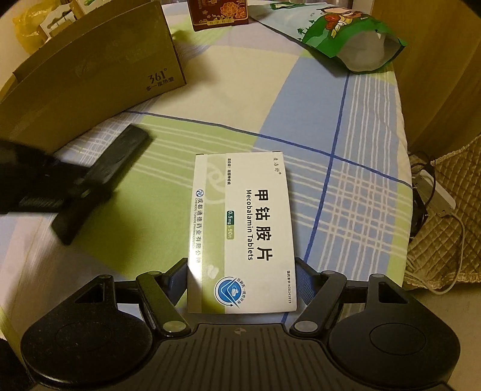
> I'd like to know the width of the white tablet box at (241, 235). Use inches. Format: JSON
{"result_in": 2.5}
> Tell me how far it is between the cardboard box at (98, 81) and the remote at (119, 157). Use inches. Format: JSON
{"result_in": 4.1}
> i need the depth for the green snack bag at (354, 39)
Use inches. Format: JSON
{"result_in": 7.7}
